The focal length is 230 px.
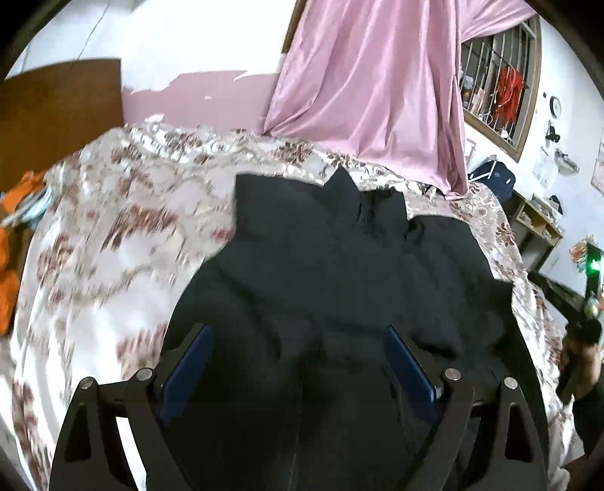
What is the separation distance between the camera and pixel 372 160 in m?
1.02

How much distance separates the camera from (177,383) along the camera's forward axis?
69mm

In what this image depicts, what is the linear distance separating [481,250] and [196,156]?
2.685 ft

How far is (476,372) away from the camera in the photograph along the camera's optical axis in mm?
211

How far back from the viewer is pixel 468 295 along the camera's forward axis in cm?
31.0

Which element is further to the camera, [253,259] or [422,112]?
[422,112]

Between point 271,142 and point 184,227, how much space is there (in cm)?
65.7

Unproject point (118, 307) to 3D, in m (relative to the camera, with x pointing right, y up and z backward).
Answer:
(-0.172, -0.042, -0.171)

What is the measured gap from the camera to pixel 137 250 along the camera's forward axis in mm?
237

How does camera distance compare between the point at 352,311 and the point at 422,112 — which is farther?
the point at 422,112

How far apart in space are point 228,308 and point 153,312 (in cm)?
7.2

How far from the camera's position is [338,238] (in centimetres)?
32.5

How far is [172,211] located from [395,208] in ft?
1.40

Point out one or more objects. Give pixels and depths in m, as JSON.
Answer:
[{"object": "black jacket", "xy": [340, 272], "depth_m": 0.263}, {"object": "bed", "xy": [113, 234], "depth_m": 0.274}]

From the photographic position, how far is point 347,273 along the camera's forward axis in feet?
0.87

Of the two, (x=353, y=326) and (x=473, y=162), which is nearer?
(x=353, y=326)

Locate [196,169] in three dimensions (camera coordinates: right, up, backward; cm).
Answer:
(-24.4, 22.8, -49.4)

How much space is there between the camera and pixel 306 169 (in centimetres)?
69.0
